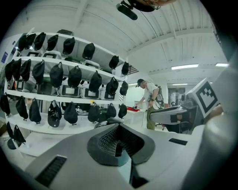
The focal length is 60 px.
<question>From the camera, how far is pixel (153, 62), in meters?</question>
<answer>2.159 m.</answer>
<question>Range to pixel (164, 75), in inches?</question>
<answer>114.4 in.</answer>
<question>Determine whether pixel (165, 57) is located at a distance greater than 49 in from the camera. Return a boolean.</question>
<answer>True</answer>
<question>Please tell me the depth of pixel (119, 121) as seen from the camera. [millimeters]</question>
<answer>309 mm.</answer>
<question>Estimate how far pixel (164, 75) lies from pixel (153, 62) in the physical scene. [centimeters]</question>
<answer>149.0 cm.</answer>
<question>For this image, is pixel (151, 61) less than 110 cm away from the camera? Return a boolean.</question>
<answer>False</answer>
